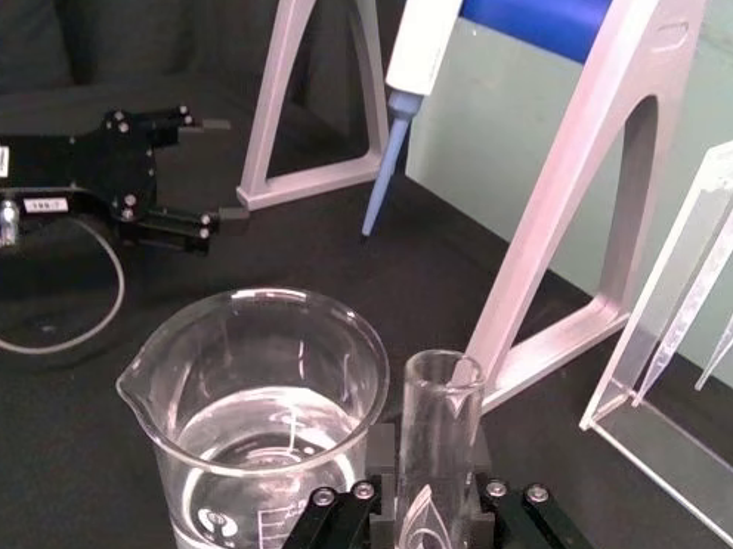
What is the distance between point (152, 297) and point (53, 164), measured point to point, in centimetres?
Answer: ~13.0 cm.
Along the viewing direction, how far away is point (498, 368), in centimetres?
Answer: ~34.9 cm.
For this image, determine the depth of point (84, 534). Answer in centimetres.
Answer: ~28.8 cm.
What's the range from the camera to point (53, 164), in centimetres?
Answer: ~32.9 cm.
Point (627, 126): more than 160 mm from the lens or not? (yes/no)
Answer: Yes.
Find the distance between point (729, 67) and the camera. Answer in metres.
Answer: ~0.585 m.
